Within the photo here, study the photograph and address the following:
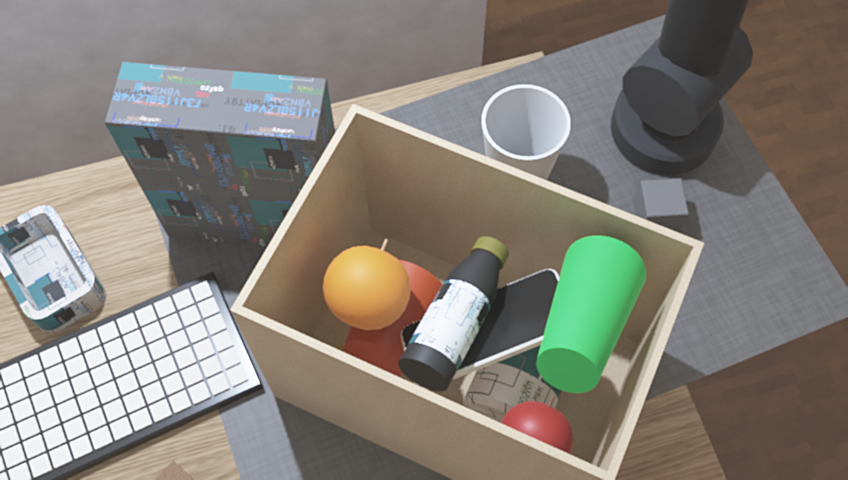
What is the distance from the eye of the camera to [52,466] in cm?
86.6

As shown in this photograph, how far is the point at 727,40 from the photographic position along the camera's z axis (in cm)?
85.3

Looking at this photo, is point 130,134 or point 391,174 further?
point 391,174

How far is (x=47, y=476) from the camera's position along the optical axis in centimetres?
86.3

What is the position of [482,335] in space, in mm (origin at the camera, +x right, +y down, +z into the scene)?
(48, 78, 782)

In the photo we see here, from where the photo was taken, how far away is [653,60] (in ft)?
2.947

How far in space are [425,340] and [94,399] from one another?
1.143 feet

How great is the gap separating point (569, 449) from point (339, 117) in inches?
17.84

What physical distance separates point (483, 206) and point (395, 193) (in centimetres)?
9.6

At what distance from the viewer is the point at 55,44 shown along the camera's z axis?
1.144 metres

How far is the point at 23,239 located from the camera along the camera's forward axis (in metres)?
0.967

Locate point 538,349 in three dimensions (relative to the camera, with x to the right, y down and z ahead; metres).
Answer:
(0.100, 0.096, 0.843)

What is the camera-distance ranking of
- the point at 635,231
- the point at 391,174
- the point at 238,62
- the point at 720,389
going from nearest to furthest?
the point at 635,231
the point at 391,174
the point at 238,62
the point at 720,389

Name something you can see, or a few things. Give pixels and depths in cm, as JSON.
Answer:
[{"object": "bottle", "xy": [454, 317], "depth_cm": 75.1}]

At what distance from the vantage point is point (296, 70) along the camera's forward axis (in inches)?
52.05

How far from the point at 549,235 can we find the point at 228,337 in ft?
1.062

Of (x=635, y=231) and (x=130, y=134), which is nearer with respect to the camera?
(x=635, y=231)

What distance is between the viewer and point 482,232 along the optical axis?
2.858 ft
